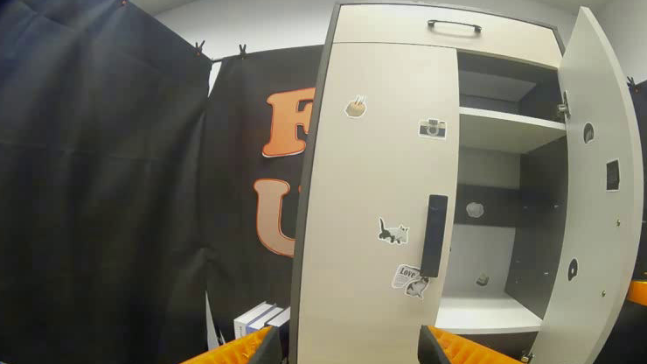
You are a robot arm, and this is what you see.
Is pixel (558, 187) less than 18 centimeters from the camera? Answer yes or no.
No.
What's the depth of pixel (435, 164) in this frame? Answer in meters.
Roughly 0.446 meters.
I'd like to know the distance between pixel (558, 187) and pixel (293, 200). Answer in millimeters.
Roughly 850 millimeters.
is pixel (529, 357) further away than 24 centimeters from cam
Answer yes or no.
Yes.
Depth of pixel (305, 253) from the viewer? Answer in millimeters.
Roughly 485 millimeters.
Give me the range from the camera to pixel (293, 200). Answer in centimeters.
Roughly 103.1 centimeters.
